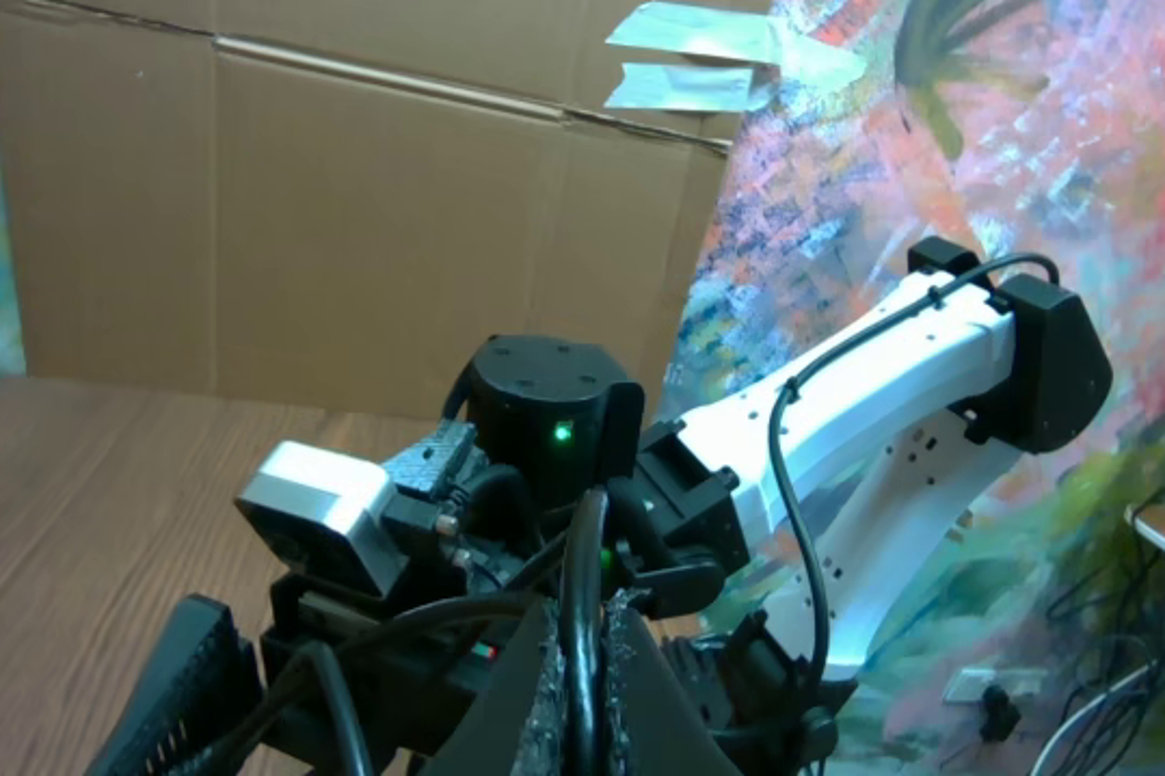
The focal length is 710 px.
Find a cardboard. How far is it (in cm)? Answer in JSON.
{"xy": [325, 193], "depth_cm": 82.2}
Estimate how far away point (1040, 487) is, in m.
1.293
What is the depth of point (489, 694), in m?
0.070
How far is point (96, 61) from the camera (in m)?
0.726
